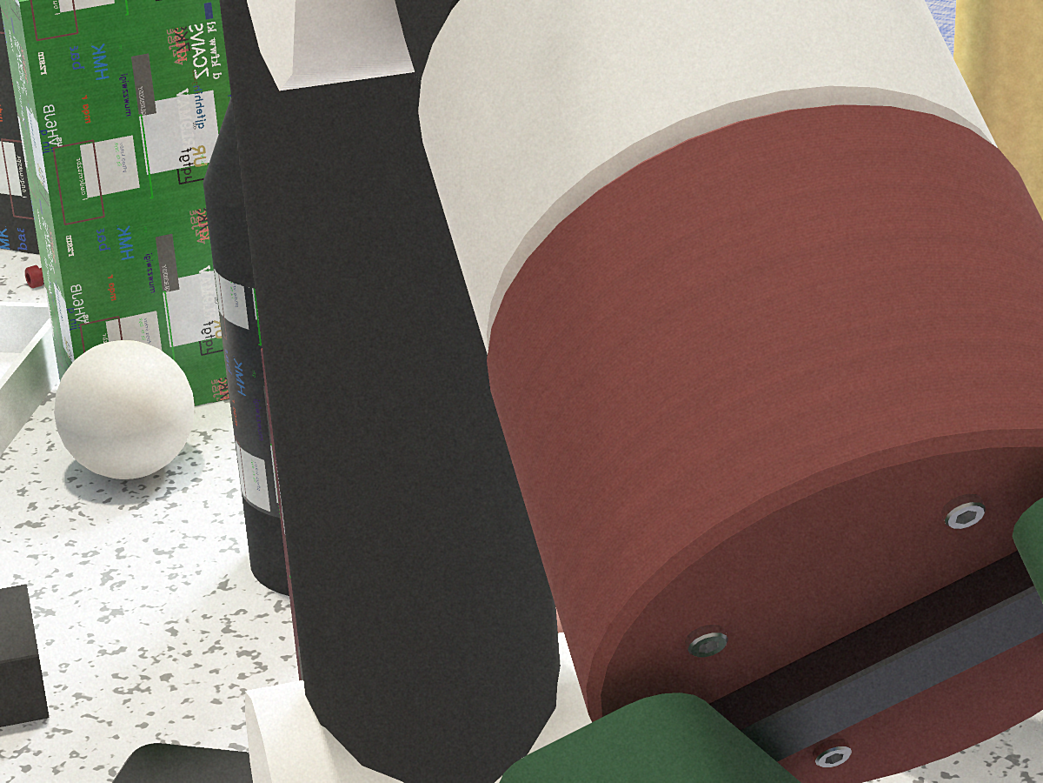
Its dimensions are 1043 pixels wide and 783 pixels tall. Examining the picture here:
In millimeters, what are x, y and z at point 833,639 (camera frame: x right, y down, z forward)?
(38, 30, 305)

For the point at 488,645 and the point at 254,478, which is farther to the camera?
the point at 254,478

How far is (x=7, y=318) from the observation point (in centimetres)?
133.1

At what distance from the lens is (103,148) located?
1202 millimetres

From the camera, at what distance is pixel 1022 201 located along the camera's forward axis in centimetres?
31.8

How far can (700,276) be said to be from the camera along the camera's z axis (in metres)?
0.30

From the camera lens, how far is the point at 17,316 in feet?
4.36

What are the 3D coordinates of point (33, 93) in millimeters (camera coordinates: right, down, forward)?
(-229, -140, 1178)

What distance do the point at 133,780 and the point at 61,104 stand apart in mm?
361

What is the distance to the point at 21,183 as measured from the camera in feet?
4.74

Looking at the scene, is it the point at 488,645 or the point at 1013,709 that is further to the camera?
the point at 488,645

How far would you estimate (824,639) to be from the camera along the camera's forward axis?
304 mm

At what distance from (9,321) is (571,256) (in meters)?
1.06

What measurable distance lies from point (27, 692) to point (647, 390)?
771mm

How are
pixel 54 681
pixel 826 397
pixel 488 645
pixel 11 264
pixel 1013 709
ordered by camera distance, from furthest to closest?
pixel 11 264 > pixel 54 681 > pixel 488 645 > pixel 1013 709 > pixel 826 397

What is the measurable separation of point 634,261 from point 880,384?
3.7cm

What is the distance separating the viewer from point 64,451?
1243mm
